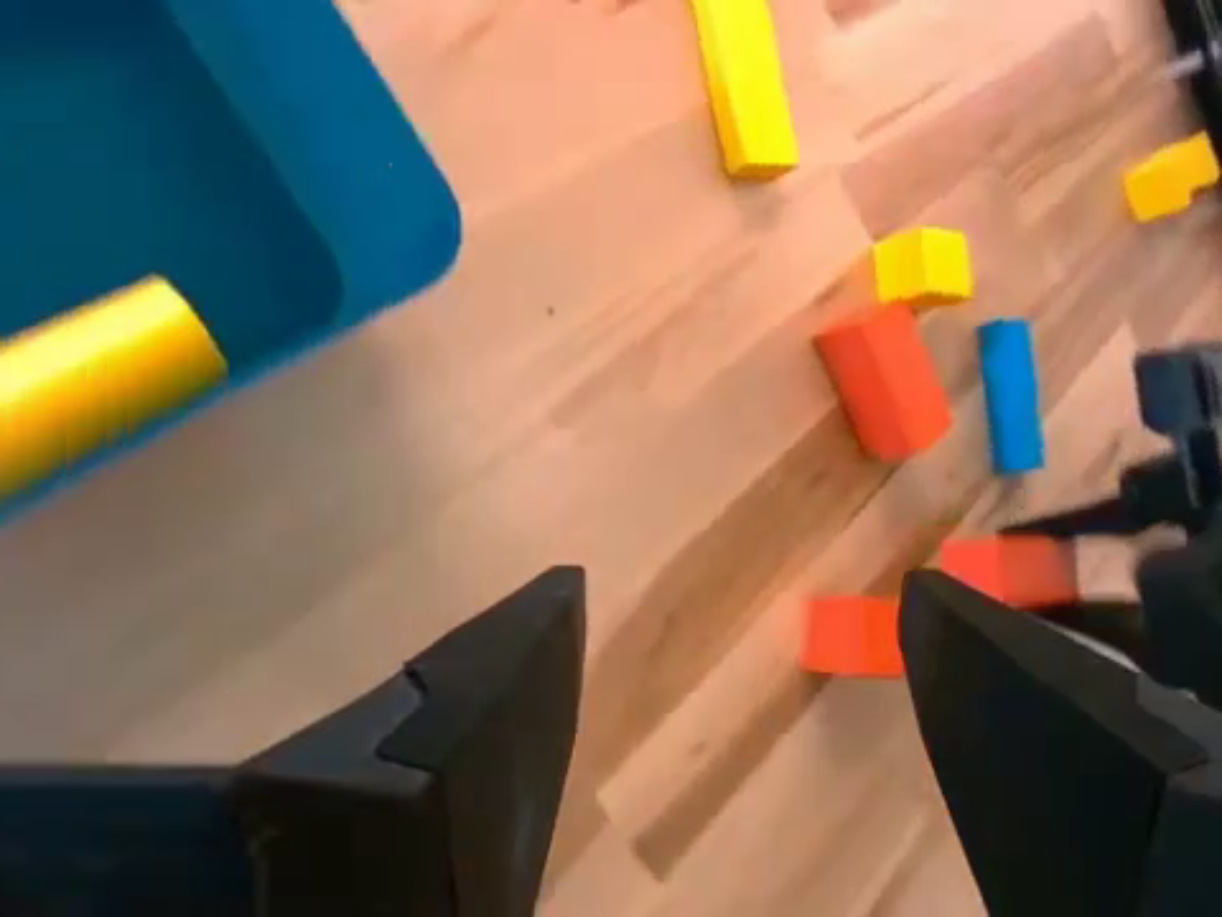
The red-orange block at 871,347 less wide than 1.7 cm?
no
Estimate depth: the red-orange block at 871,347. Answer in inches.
approx. 13.2 in
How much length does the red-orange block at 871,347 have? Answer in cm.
approx. 6.2 cm
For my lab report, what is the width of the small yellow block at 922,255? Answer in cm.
approx. 4.3 cm
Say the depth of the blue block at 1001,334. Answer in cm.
approx. 41.1 cm
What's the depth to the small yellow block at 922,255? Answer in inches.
approx. 14.1 in
